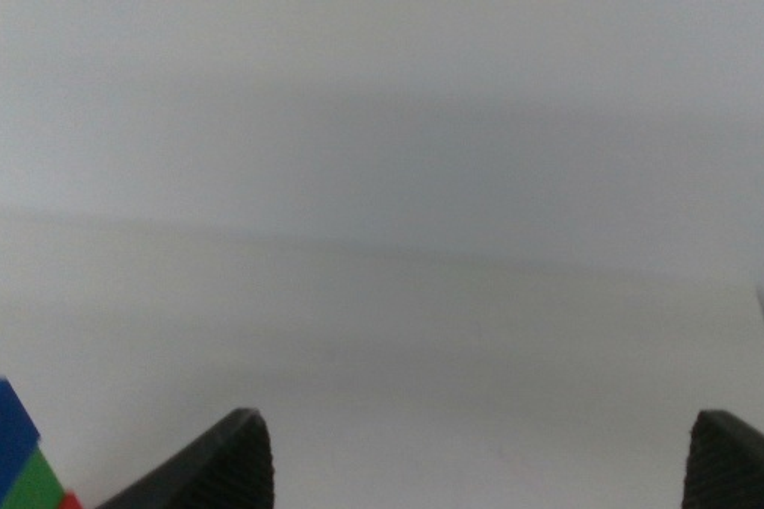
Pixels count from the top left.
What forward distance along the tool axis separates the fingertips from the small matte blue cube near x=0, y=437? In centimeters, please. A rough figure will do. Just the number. 20
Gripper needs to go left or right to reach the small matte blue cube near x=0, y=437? left
